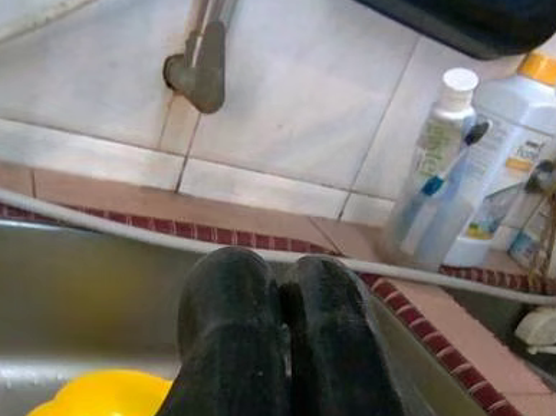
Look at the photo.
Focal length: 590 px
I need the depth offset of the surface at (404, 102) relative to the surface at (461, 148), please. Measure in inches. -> 3.9 inches
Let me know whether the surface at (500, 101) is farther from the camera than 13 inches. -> yes
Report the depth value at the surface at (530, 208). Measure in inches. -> 29.8 inches
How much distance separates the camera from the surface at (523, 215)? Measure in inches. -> 29.9 inches
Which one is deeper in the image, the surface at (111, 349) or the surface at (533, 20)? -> the surface at (533, 20)
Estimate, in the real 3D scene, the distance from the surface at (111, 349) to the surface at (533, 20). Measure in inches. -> 19.6 inches
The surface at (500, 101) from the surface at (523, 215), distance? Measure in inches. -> 8.5 inches
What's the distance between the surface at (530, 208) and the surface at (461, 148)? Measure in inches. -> 11.5 inches
